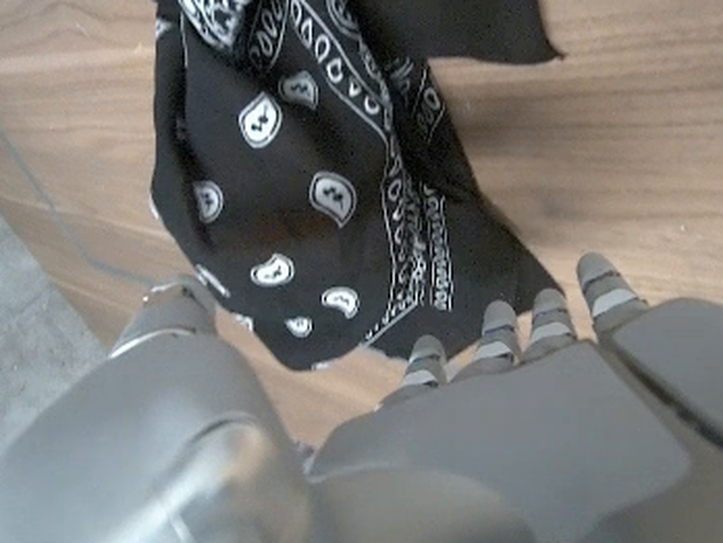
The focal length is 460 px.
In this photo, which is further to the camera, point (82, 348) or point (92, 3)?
point (82, 348)

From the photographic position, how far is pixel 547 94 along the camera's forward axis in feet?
0.697

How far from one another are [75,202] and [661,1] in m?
0.648

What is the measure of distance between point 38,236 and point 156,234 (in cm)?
37.0

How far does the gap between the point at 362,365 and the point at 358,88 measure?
296mm

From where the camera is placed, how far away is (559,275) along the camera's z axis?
0.264 m

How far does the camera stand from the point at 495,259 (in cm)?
26.1

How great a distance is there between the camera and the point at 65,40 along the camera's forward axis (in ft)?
1.330

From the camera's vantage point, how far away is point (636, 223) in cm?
22.5

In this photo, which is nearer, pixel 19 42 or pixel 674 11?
pixel 674 11

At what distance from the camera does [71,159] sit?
542mm

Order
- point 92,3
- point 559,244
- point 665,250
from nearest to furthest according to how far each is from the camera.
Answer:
1. point 665,250
2. point 559,244
3. point 92,3

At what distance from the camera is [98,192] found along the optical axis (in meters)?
0.553

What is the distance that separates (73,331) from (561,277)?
913 millimetres

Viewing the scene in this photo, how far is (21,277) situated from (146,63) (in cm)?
63.1

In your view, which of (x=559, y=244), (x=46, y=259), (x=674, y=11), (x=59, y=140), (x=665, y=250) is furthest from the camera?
(x=46, y=259)

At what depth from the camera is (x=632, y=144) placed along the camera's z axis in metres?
0.204

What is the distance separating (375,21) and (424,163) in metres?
0.069

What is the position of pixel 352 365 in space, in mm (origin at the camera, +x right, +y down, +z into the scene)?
(-8, 86, 469)

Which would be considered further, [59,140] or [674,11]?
[59,140]

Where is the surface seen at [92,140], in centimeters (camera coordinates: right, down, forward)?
(-27.0, -12.2, 48.8)

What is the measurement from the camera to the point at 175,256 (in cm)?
53.8

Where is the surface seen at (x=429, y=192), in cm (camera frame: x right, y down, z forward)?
(3.8, -4.1, 25.5)
